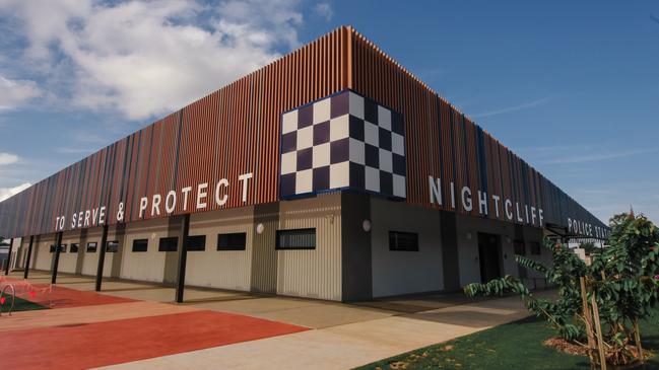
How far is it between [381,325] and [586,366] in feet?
13.7

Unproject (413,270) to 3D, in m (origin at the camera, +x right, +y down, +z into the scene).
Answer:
(3.68, 3.72, 15.82)

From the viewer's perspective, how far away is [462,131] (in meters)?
16.4

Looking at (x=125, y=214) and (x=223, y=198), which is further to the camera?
(x=125, y=214)

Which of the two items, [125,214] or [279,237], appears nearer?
[279,237]

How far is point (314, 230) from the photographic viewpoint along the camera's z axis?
13859 mm

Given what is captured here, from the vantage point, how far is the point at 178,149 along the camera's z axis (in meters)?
16.0

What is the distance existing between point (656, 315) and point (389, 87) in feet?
32.9

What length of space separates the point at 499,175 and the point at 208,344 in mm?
16398

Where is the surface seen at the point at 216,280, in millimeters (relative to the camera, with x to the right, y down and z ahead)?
(-5459, 4623, 17547)

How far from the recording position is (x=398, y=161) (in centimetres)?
1116

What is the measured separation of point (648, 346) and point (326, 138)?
26.0 feet

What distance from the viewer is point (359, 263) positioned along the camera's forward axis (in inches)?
519

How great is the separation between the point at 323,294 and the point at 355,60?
8.03m

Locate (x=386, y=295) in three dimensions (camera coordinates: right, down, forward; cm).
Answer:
(222, 432, 1413)

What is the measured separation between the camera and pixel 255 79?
519 inches

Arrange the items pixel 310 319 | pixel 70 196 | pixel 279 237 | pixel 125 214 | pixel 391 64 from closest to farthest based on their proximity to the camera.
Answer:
pixel 310 319
pixel 391 64
pixel 279 237
pixel 125 214
pixel 70 196

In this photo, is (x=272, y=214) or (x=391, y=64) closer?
(x=391, y=64)

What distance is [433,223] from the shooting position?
17562 millimetres

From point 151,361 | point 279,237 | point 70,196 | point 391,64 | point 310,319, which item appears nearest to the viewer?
point 151,361

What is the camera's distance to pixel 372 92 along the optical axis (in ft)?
35.7

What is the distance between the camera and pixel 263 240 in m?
15.6

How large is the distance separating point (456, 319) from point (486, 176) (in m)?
9.62
